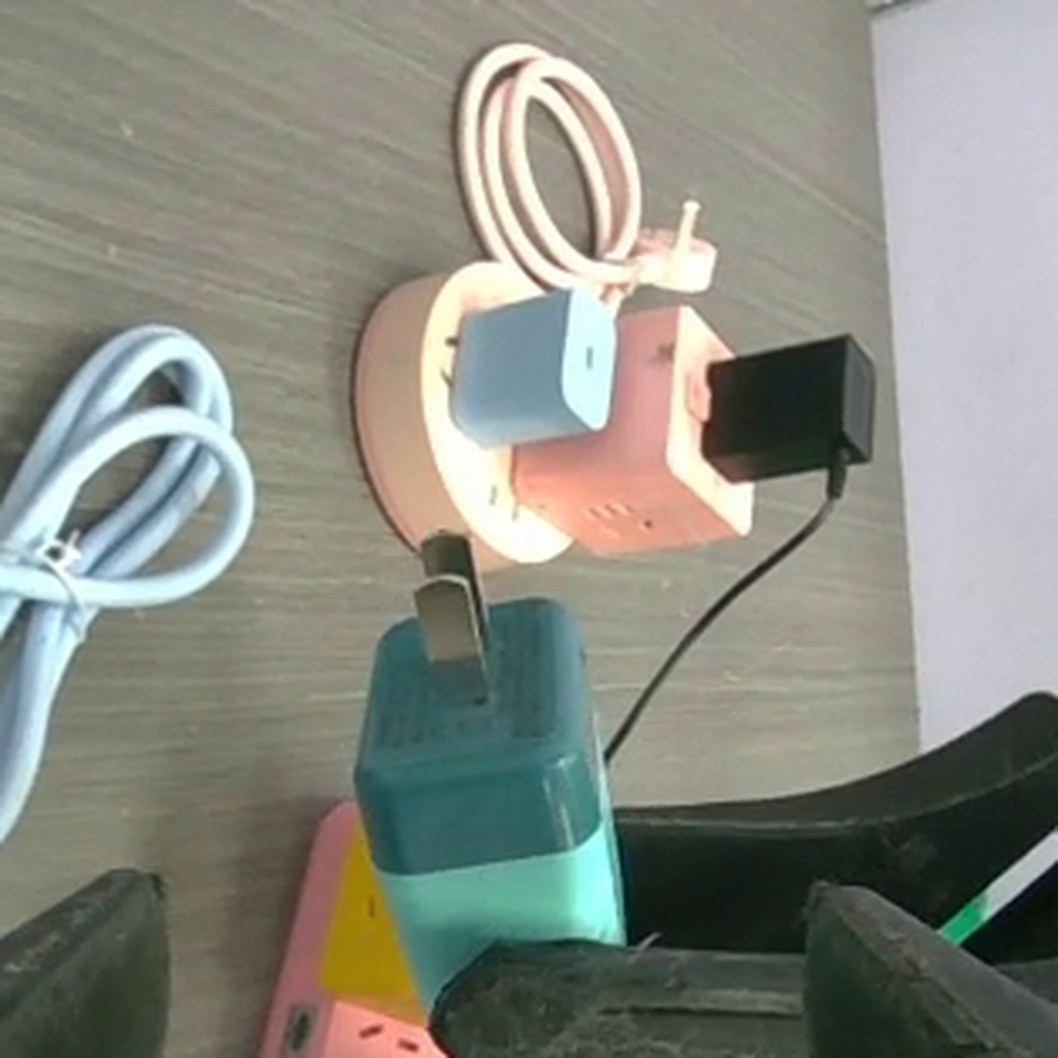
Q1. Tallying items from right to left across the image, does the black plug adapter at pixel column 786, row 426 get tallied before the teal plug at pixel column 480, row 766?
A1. yes

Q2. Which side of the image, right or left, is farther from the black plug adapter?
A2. left

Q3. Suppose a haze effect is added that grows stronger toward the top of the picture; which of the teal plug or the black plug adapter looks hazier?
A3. the black plug adapter

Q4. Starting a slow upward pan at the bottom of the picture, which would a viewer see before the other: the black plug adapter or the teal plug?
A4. the teal plug

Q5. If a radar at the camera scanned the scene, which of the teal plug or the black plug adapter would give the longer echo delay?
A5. the black plug adapter

